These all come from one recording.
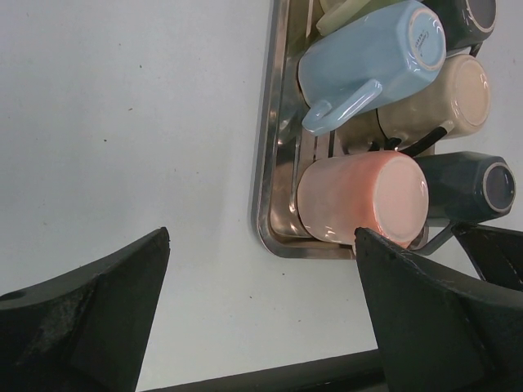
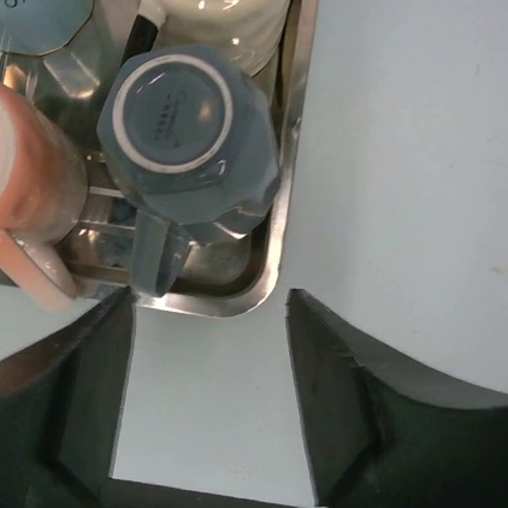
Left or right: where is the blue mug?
left
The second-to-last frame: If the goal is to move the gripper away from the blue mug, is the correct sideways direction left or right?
left
